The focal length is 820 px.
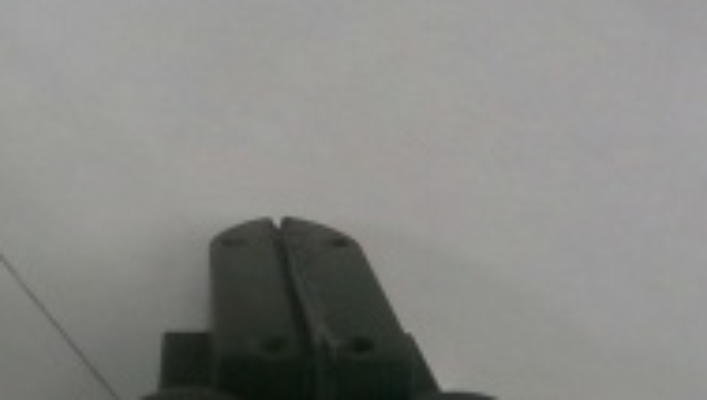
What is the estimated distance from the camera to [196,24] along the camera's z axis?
0.119 meters

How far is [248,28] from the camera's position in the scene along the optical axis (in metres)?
0.120

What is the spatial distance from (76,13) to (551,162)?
0.072 metres

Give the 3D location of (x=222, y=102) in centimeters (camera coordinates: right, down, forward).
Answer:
(-1.9, -1.4, 11.7)

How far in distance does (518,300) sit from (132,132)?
0.193 ft

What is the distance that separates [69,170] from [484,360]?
6.4 centimetres

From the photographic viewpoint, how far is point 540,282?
11.7 cm

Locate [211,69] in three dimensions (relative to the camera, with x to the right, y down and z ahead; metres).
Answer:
(-0.021, -0.019, 0.118)

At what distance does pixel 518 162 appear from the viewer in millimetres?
121

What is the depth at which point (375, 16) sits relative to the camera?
12.3cm

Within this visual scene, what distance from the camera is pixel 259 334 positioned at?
0.075 meters

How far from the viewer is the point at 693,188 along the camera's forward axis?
0.123 metres

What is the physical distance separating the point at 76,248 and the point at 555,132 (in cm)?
7.0

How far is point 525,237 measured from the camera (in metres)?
0.119

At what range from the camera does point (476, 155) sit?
4.73 inches

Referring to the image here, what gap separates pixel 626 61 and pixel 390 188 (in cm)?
3.9

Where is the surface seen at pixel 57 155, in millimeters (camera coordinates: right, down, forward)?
(-42, -7, 112)
